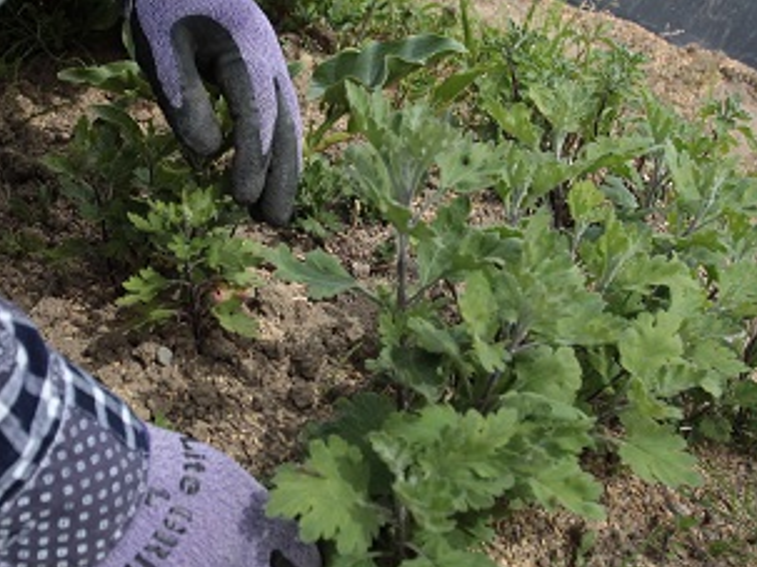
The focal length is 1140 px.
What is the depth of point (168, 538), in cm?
66.9
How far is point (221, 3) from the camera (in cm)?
82.7
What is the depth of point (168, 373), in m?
0.88
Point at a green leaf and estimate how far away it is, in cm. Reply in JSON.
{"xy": [383, 61], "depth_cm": 91.6}
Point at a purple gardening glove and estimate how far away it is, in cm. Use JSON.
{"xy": [241, 73], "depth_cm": 83.2}
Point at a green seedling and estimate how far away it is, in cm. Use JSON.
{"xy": [193, 266], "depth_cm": 84.5}
